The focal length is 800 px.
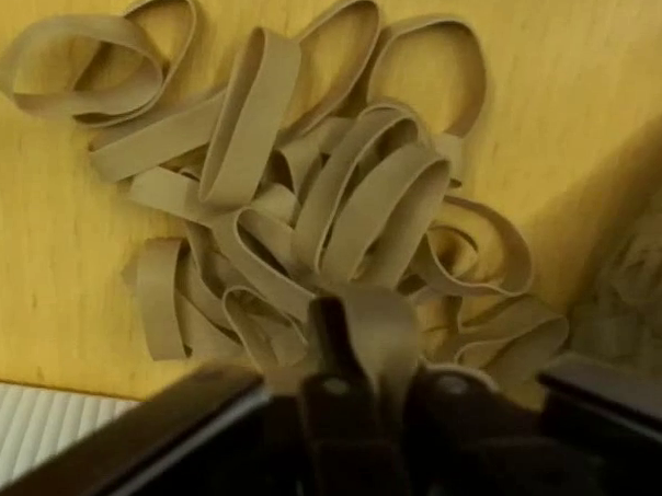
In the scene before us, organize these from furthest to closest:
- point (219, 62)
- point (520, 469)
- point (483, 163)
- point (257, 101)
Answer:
1. point (483, 163)
2. point (219, 62)
3. point (257, 101)
4. point (520, 469)

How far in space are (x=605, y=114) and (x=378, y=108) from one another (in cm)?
8.1

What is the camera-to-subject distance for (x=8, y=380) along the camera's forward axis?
316mm

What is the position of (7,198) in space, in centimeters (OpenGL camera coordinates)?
(-11.7, 1.8, -27.8)

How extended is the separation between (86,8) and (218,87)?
0.049m

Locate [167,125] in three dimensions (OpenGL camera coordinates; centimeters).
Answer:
(-5.3, 4.0, -25.6)

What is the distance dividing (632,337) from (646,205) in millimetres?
48

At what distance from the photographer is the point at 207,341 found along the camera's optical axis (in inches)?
11.47

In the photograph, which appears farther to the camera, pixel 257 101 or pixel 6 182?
pixel 6 182

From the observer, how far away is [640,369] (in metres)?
0.258

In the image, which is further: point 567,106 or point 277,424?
point 567,106

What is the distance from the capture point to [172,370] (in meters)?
0.319

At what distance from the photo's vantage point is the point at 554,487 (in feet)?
0.319

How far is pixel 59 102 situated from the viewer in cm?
24.3

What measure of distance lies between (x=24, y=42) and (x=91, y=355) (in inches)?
5.32

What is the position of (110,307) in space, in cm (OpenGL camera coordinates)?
(-8.5, -2.3, -30.2)

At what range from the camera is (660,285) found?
25.5cm

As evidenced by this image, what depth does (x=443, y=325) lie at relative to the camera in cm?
31.6

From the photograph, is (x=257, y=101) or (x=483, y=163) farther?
(x=483, y=163)

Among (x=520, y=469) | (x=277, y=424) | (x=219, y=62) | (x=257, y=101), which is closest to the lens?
(x=520, y=469)

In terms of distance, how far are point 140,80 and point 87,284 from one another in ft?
0.285

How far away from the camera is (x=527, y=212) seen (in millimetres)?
297
